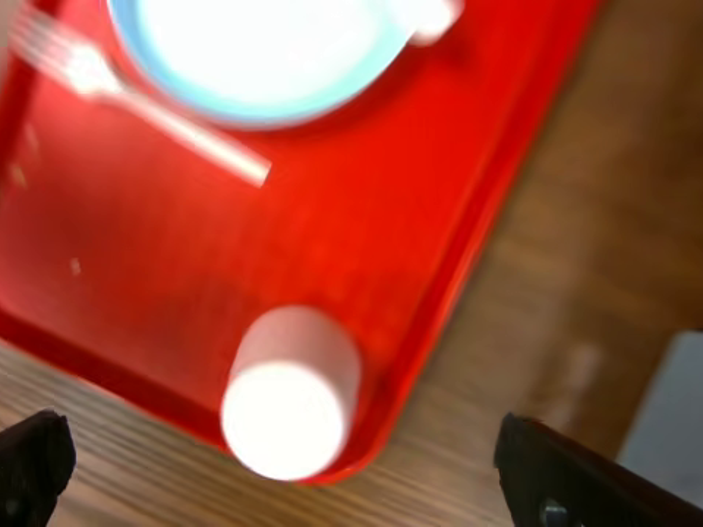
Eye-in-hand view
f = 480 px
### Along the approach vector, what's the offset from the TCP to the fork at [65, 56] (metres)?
about 0.247 metres

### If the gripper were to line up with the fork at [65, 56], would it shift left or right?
left

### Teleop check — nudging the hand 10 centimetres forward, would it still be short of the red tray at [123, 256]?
yes

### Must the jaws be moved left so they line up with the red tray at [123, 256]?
yes

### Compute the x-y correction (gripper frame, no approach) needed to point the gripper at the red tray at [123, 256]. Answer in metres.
0.103 metres to the left; 0.051 metres down

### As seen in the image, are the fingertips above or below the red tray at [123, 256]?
below

